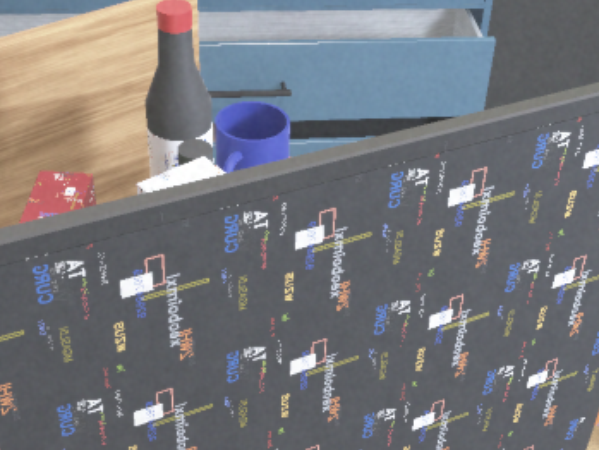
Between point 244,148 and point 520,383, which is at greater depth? point 244,148
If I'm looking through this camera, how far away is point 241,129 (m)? roughly 1.077 m
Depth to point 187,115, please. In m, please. roughly 0.949 m
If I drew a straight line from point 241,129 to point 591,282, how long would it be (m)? roughly 0.629 m
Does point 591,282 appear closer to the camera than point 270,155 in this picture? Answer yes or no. yes
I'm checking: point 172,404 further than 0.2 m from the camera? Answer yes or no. yes
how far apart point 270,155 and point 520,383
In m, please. roughly 0.543 m
